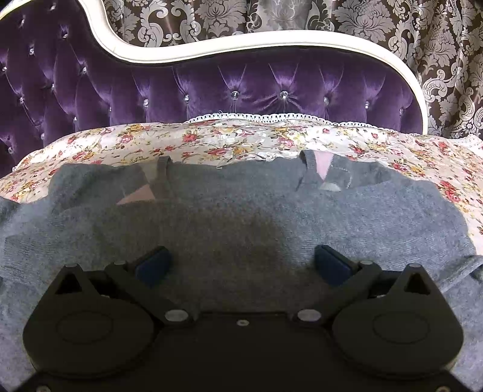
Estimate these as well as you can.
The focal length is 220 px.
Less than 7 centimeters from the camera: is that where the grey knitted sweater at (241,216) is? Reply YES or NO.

NO

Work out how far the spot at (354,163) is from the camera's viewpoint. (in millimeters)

238 millimeters

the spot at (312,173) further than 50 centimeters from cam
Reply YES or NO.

NO

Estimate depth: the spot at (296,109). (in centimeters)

41.1 centimeters

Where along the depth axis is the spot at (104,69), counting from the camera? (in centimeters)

37.5 centimeters

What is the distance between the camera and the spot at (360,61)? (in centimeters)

36.4 centimeters

